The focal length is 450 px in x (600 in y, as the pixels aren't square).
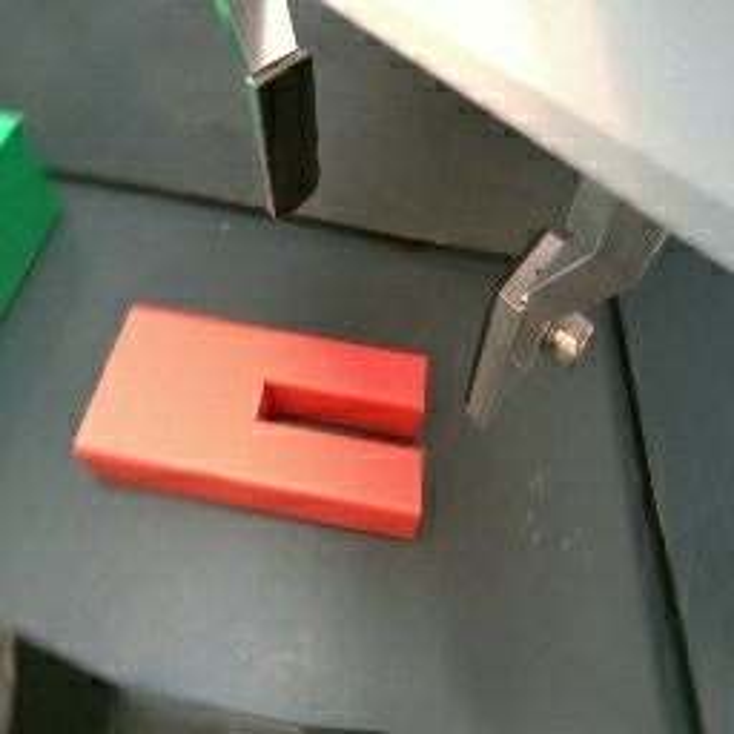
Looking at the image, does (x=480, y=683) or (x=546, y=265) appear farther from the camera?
(x=480, y=683)

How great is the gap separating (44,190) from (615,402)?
13.64 inches

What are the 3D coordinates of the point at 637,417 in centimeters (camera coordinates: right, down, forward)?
(15.0, 2.0, 23.8)

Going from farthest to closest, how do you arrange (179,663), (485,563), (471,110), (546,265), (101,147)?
(101,147) > (471,110) > (485,563) > (179,663) > (546,265)

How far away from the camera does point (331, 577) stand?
19.5 cm

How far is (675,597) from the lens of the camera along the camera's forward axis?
18.8cm

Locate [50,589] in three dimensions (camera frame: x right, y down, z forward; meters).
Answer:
(-0.130, 0.070, 0.187)

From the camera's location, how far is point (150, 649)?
179mm

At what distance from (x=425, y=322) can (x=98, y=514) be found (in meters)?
0.182

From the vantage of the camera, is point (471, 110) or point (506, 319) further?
point (471, 110)

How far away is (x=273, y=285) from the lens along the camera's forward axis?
0.879ft

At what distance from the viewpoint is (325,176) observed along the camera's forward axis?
0.278 m

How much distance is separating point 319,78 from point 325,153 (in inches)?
1.27

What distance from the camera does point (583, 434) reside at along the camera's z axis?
9.15 inches

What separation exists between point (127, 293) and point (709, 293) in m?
0.317

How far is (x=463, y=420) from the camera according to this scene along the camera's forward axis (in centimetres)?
23.3

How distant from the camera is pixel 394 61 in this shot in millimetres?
262

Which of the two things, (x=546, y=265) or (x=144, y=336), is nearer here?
(x=546, y=265)

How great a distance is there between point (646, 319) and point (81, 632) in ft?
0.975

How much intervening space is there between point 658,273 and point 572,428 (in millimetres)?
88

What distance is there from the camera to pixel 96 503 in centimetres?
20.4

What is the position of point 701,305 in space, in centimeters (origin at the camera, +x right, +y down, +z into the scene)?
(17.6, -2.4, 22.8)

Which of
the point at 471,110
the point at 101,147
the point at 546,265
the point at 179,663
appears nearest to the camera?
the point at 546,265
